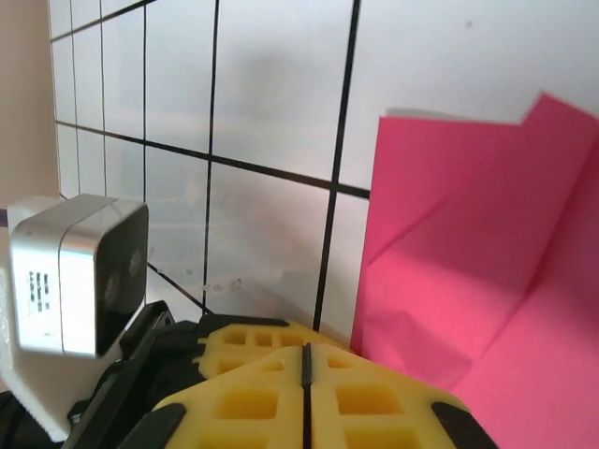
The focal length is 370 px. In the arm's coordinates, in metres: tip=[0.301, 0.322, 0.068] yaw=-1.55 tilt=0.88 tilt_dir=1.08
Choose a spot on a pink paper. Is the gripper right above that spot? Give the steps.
Pink paper: pixel (479, 287)
Going straight down, the gripper lands at: (421, 314)
Error right in the picture ≈ 0.020 m
Error up in the picture ≈ 0.013 m
Picture right, in the arm's axes = (cos(yaw), sin(yaw)) = (cos(-1.55), sin(-1.55)) = (0.021, -1.000)
Picture up, in the arm's axes = (-sin(yaw), cos(yaw)) = (1.000, 0.021)
Move = error right × picture right + error up × picture up = 0.020 × (0.021, -1.000) + 0.013 × (1.000, 0.021) = (0.013, -0.020) m
New position = tip + move = (0.301, 0.322) + (0.013, -0.020) = (0.314, 0.302) m
Distance to move = √(0.013² + (-0.020)²) = 0.024 m
Lined up (within 0.02 m)? 0.024 ≥ 0.02, so no
